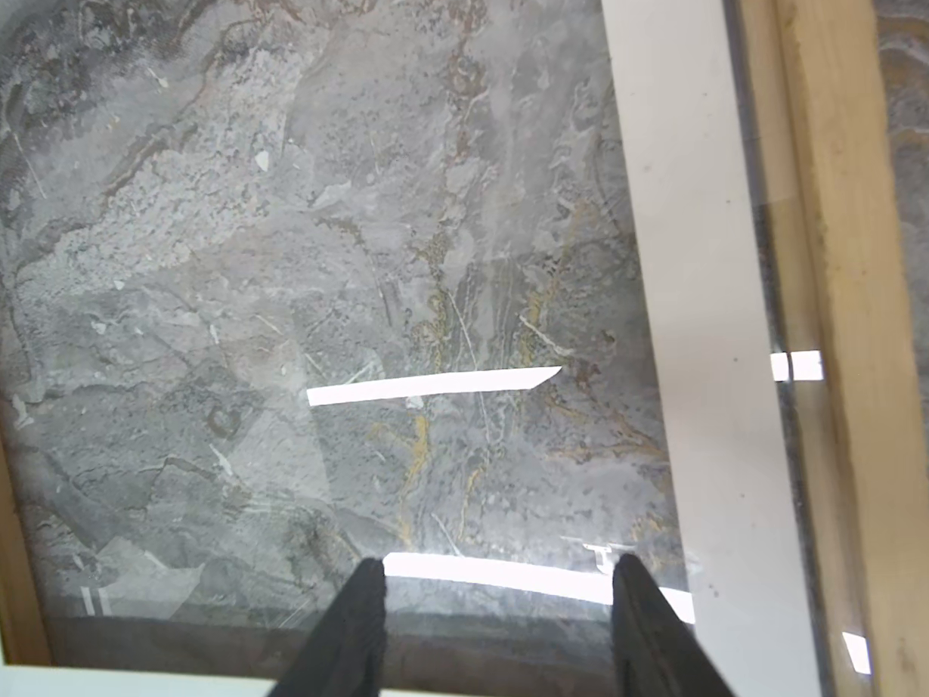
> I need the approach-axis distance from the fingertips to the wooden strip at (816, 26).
About 4.8 cm along the axis.
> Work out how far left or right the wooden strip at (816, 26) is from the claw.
Looks like 6.4 cm right.
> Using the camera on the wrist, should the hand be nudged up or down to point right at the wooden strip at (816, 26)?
Go up.
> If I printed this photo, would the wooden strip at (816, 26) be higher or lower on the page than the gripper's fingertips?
The wooden strip at (816, 26) is higher in the photo.
